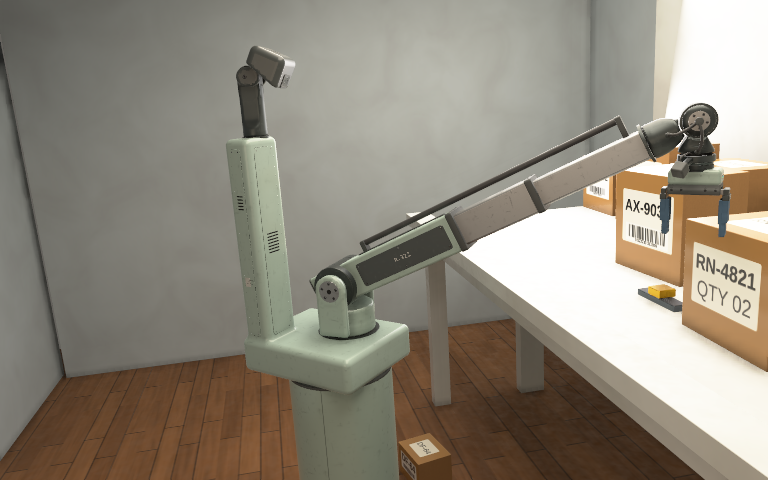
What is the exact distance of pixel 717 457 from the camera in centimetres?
92.6

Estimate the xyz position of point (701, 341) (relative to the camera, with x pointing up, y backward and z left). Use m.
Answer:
(-0.228, -1.394, -0.713)

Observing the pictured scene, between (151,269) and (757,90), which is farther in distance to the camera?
(151,269)

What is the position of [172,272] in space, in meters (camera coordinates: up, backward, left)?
(-0.188, -3.593, 1.224)

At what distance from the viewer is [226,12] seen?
336.3cm

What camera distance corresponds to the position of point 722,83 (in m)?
2.555

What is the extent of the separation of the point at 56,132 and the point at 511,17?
103.78 inches

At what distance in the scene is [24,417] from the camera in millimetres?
3053

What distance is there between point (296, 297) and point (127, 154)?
1.253 m

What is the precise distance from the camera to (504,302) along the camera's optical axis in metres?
1.883

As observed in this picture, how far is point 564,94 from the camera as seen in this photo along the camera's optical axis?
3826mm

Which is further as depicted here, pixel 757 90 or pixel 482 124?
pixel 482 124

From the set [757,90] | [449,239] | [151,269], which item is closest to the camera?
[449,239]

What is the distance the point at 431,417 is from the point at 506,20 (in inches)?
91.11

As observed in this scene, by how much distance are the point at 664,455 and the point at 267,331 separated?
5.866ft

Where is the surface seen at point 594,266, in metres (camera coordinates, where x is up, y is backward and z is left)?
(-0.086, -2.025, -0.687)

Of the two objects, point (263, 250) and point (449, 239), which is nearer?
point (449, 239)

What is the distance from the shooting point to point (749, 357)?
4.176 feet

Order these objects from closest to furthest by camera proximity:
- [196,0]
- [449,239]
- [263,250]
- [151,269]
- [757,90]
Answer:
[449,239] → [263,250] → [757,90] → [196,0] → [151,269]

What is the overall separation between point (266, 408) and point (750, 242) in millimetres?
2410

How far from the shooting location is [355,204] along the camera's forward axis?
3717 mm

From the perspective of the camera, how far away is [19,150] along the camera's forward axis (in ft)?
10.972

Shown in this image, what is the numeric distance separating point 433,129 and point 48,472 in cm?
261.8
